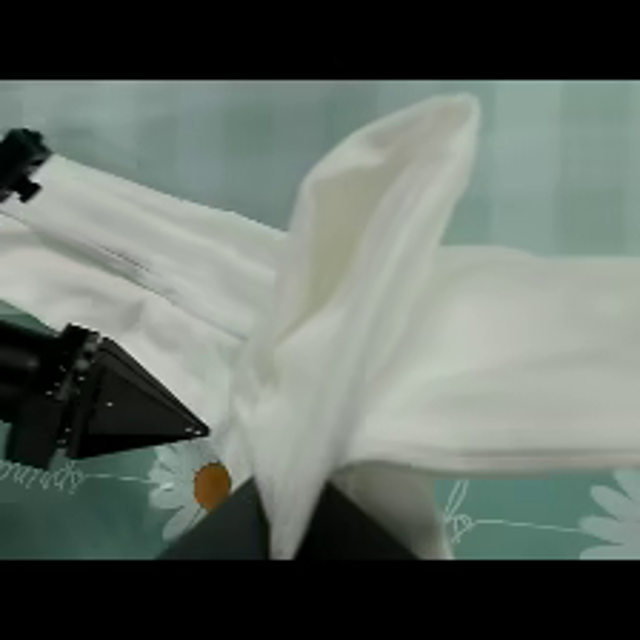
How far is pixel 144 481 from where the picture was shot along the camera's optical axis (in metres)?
0.53

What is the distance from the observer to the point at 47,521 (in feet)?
1.84

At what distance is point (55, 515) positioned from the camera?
21.92 inches

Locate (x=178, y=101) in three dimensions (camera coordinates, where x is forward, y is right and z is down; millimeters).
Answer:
(520, -79, -202)

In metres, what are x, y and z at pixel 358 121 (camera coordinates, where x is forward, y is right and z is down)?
(0.466, 0.058, -0.167)

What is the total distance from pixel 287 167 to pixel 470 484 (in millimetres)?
262

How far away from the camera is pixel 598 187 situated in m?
0.41

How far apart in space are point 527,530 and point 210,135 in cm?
36.6

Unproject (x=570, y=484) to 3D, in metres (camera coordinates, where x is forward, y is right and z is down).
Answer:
(0.415, 0.185, 0.081)

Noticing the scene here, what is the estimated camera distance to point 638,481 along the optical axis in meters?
0.40

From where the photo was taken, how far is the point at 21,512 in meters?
0.57

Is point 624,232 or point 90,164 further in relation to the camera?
point 90,164

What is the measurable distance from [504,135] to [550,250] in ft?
0.27

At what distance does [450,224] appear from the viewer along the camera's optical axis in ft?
1.45

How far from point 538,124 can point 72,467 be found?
435mm

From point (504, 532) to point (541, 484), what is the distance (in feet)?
0.13

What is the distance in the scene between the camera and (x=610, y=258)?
1.334 feet

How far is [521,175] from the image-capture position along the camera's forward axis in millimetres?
426

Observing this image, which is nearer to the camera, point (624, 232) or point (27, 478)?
point (624, 232)

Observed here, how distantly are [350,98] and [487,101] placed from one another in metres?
0.10
